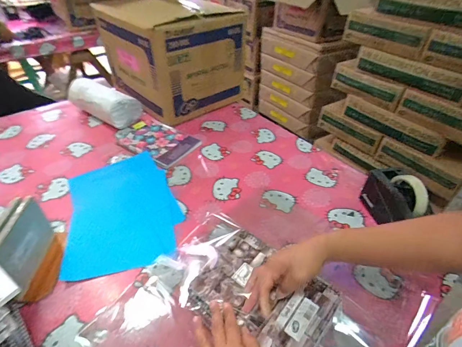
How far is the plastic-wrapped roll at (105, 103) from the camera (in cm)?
95.3
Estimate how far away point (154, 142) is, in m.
0.866
